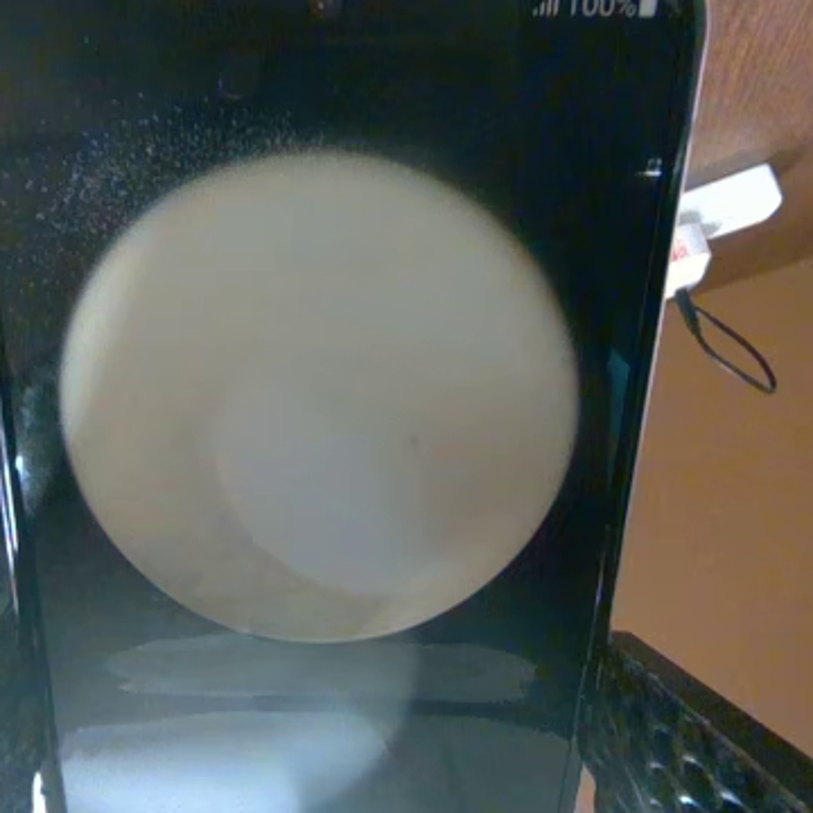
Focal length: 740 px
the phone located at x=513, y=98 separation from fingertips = 71mm.
